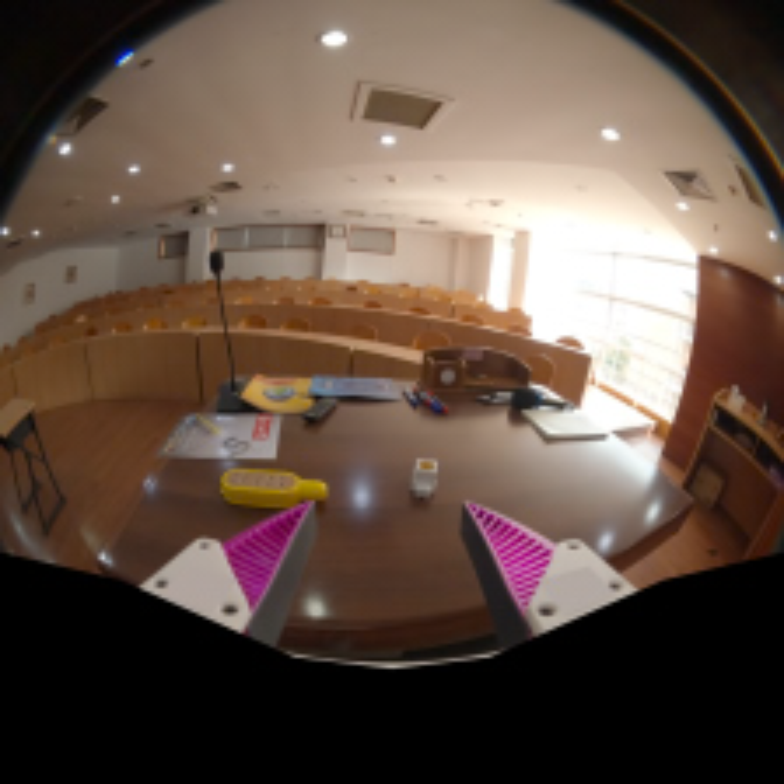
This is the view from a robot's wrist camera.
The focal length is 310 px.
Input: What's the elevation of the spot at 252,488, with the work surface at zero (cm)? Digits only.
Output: 3.6
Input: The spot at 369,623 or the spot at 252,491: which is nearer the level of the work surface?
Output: spot at 369,623
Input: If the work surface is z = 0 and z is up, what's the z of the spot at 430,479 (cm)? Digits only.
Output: 2.1
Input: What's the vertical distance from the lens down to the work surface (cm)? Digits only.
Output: 34.7
